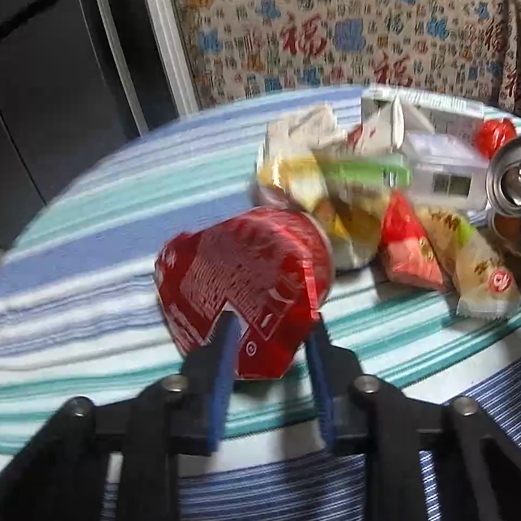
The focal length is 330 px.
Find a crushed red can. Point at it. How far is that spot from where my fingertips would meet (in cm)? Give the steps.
Where the fingertips would meet: at (269, 321), depth: about 13.1 cm
Crushed red can: at (264, 265), depth: about 12.4 cm
Forward = object depth - fingertip depth = 12.4 - 13.1 = -0.7 cm
Right of the fingertips: about -0.2 cm
Down from the fingertips: about -2.3 cm
Straight-line distance = sqrt(forward^2 + right^2 + down^2) = sqrt((-0.7)^2 + (-0.2)^2 + (-2.3)^2) = 2.4 cm
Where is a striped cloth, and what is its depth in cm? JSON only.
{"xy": [258, 496], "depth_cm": 9.8}
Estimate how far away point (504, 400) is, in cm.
10.6
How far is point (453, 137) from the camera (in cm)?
22.1
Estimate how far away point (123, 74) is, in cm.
65.5
